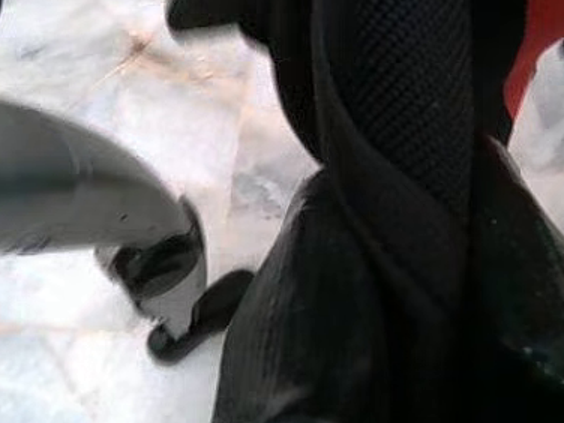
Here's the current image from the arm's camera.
- Are the camera and pixel (63, 359) separated by more than 60 centimeters? Yes or no?
= yes
- I'm trying to figure out if pixel (113, 107) or pixel (450, 323) is closer to the camera. Which?
= pixel (450, 323)
- How far back from the lens is pixel (24, 279) (centimetres)? Digits only.
= 102
- What distance is pixel (36, 284) from the camera at (centimetres)? Digits only.
= 101
- How far is pixel (107, 248) from where the picture was taken (centimetres)? Digits only.
= 54
- the depth at pixel (107, 422) (centimetres)? Digits only.
= 90
